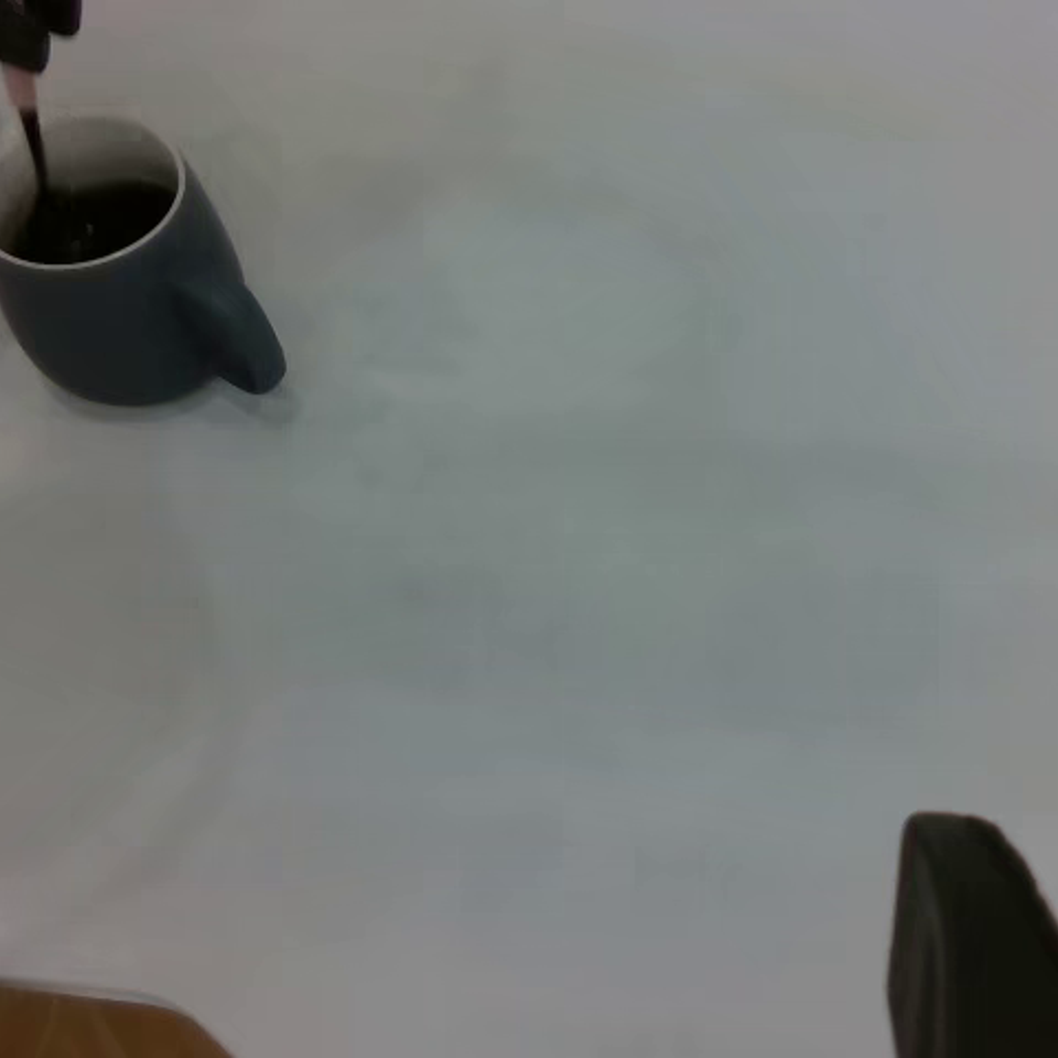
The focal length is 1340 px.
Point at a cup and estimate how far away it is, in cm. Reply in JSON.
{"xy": [113, 309], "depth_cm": 52.0}
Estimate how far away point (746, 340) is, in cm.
58.6
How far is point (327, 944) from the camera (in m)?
0.465
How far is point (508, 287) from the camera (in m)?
0.599
